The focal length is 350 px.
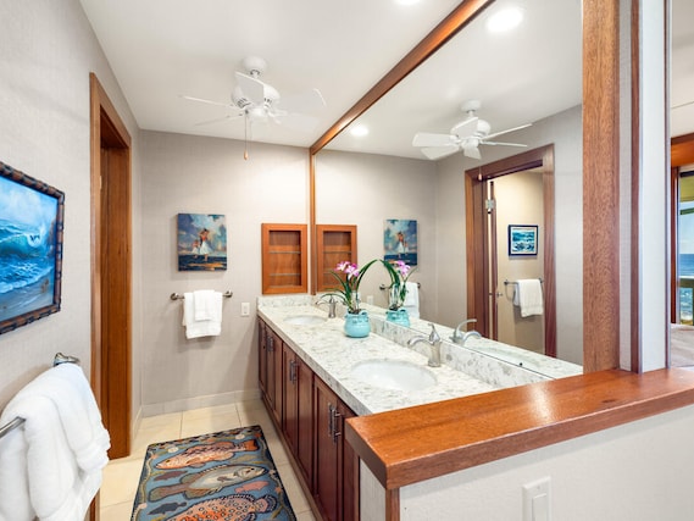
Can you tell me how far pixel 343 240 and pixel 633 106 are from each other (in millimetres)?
2187

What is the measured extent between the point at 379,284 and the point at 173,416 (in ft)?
7.32

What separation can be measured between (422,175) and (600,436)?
1.53 m

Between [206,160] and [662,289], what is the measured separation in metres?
3.30

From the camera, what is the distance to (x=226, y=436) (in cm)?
269

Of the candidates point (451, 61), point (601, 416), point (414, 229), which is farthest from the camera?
point (414, 229)

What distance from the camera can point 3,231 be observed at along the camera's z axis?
33.7 inches

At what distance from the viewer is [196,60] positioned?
2001mm

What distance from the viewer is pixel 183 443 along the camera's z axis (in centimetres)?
260

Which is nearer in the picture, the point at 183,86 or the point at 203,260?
the point at 183,86

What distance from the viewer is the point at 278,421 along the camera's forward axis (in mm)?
2591

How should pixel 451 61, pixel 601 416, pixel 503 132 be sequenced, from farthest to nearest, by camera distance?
1. pixel 451 61
2. pixel 503 132
3. pixel 601 416

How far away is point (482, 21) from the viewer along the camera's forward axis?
1.48 m

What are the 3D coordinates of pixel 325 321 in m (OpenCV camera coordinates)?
(-0.19, 0.53, 3.01)

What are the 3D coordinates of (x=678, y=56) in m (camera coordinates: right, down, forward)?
(0.96, -0.59, 1.02)

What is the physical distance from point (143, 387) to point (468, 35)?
3.50 m

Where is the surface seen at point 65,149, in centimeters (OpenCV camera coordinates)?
(-110, -43, 134)

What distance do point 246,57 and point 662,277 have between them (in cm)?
212

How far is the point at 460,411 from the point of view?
715mm

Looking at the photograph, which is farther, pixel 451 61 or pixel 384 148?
pixel 384 148

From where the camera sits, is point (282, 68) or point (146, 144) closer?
point (282, 68)

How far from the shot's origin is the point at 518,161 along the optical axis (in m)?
1.37

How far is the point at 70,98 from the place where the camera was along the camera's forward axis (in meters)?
1.40
